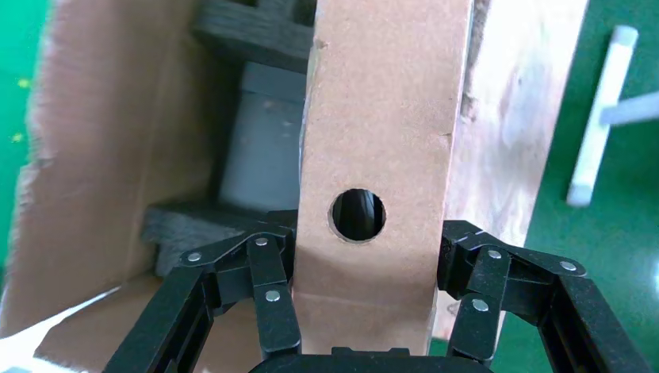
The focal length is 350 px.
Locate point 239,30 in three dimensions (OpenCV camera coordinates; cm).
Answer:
(-10.5, -18.4, 40.9)

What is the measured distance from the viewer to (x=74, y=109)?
28.0cm

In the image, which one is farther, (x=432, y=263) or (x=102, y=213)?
(x=102, y=213)

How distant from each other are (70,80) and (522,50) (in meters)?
0.516

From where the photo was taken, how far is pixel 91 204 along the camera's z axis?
0.315 meters

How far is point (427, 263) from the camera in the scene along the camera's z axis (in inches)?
4.68

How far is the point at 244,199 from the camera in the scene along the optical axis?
530 mm

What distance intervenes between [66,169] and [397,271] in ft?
0.954

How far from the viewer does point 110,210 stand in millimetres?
341

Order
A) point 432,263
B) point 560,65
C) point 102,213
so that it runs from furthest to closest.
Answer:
point 560,65, point 102,213, point 432,263

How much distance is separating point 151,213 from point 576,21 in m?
0.599

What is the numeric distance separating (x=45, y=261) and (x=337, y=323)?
0.276m

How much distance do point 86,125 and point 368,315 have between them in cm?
29.6

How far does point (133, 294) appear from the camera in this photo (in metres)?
0.374

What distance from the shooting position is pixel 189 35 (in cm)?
41.4

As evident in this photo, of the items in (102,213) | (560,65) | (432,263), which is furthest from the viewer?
(560,65)

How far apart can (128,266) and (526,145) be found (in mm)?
529

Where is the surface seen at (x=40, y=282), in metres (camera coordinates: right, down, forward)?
(-0.230, 0.076, 0.273)

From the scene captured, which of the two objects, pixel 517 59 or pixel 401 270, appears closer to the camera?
pixel 401 270

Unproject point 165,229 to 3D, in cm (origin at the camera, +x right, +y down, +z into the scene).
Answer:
(-19.2, 5.1, 40.4)

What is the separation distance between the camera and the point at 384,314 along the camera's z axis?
0.399ft

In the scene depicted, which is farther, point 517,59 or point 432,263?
point 517,59

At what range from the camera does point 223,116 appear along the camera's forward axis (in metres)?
0.523
